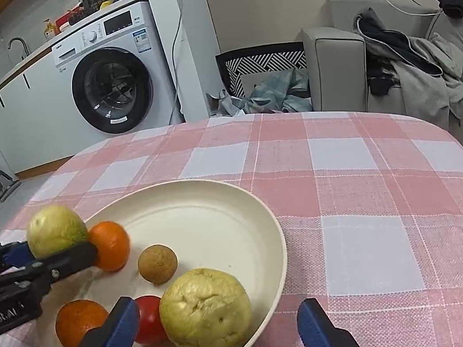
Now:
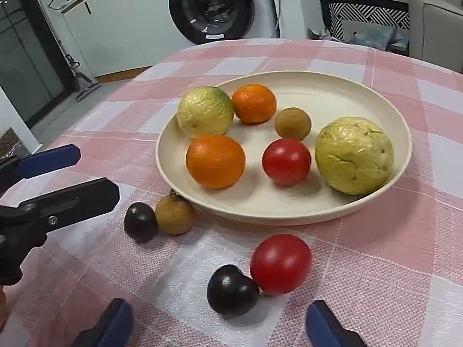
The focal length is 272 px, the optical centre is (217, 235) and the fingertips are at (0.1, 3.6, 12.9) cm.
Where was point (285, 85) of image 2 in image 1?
[158, 201]
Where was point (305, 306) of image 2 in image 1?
out of view
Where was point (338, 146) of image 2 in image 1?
[179, 317]
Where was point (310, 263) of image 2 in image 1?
out of view
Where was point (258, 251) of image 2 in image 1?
out of view
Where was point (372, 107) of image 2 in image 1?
[247, 210]
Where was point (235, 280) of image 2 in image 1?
out of view
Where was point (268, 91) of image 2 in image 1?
[122, 231]
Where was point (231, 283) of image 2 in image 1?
out of view
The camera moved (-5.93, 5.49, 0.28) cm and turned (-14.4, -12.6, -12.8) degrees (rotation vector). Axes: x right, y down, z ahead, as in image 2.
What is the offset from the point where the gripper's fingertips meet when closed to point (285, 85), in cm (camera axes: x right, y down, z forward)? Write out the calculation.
Match in image 1: (158, 201)
Lens distortion: too large to triangulate
Depth by eye ≈ 24.9 cm
Right of the camera ≈ 7.2 cm
Down from the camera ≈ -15.7 cm
From the fingertips = (right, down, depth) − fingertips = (7.2, -15.7, 24.9) − (0.1, 3.6, 12.9) = (7.1, -19.3, 12.0) cm
Between the fingers? no
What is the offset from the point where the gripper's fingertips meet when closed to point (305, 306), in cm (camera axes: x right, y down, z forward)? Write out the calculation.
Match in image 1: out of view, so can't triangulate
Depth by eye ≈ 13.4 cm
Right of the camera ≈ 4.6 cm
Down from the camera ≈ 3.8 cm
From the fingertips = (right, down, depth) − fingertips = (4.6, 3.8, 13.4) − (0.1, 3.6, 12.9) = (4.5, 0.2, 0.5) cm
Between the fingers? maybe
